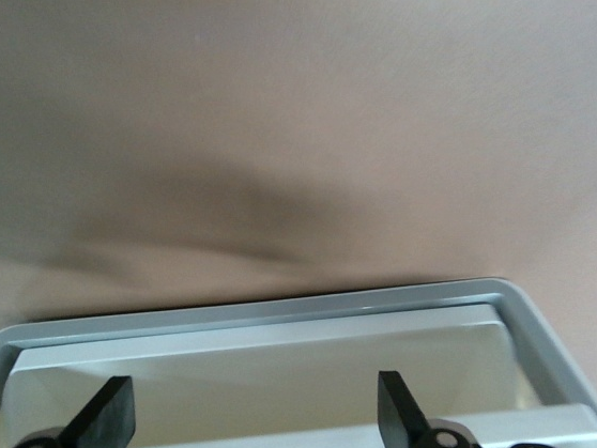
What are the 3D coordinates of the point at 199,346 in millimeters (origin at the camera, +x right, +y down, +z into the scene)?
(-50, 62, 207)

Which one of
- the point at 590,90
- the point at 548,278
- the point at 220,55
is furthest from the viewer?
the point at 548,278

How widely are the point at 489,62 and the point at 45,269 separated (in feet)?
0.696

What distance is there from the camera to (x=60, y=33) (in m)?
0.129

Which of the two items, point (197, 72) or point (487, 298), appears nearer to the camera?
point (197, 72)

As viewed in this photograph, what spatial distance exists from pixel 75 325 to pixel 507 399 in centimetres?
22.5

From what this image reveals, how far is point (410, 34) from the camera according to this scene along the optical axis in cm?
13.9

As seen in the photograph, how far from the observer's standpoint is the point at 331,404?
24.6cm

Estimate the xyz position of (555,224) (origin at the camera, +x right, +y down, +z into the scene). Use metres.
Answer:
(0.124, 0.000, 0.203)

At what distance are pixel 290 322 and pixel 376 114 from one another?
11.3cm

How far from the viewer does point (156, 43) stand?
0.134 m

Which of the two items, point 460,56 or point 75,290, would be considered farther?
point 75,290

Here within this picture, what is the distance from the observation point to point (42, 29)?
0.420 ft

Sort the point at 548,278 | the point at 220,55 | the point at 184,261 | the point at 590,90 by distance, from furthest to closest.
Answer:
the point at 548,278 → the point at 184,261 → the point at 590,90 → the point at 220,55

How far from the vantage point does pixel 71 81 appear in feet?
0.456

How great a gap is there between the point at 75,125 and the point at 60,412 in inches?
5.99

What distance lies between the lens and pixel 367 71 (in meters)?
0.146

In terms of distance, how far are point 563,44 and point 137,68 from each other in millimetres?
147

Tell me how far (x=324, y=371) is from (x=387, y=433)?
93 millimetres

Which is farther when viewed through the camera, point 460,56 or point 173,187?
point 173,187

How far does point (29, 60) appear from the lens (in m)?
0.134

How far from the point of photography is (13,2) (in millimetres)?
122

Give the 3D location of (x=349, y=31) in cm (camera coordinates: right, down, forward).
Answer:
(1.7, -6.3, 13.7)
